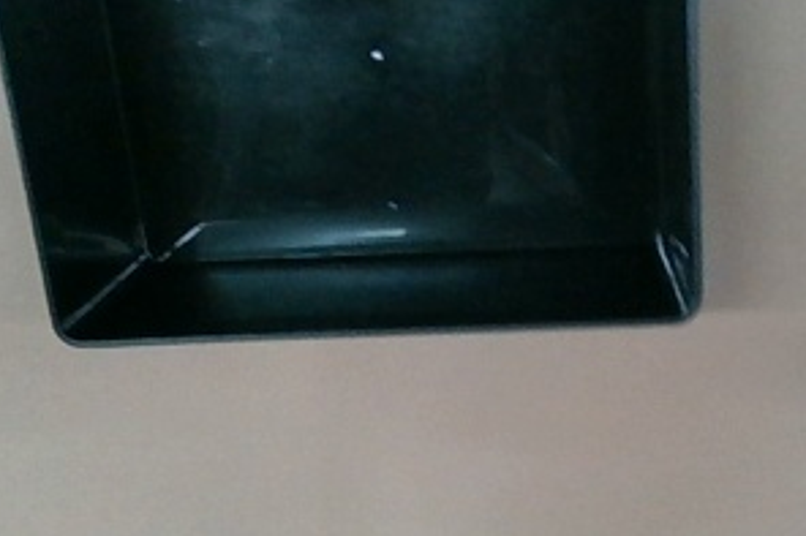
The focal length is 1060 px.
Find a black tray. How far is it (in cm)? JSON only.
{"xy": [352, 66], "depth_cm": 57.7}
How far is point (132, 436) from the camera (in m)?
0.657
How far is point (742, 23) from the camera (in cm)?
55.8
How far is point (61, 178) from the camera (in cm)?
53.5
